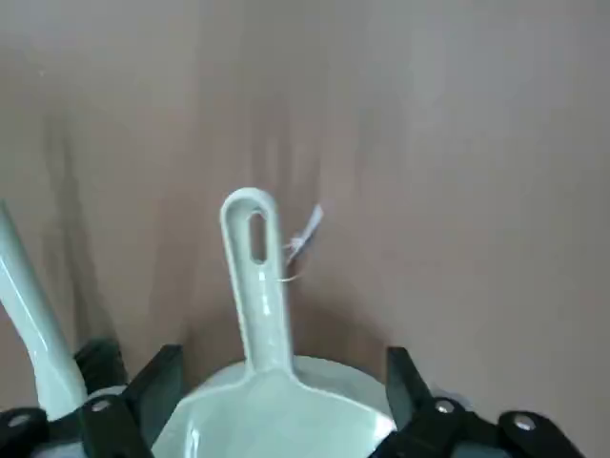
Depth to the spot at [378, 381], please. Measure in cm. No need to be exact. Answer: Approximately 29cm
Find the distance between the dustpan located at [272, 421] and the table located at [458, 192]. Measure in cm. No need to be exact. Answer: Approximately 22cm
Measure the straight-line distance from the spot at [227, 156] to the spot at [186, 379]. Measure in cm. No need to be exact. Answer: Approximately 19cm
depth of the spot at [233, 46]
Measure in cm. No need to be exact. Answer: Approximately 28cm
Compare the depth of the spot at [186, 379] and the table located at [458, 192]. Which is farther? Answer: The spot at [186, 379]
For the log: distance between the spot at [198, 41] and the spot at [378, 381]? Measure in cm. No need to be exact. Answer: Approximately 30cm
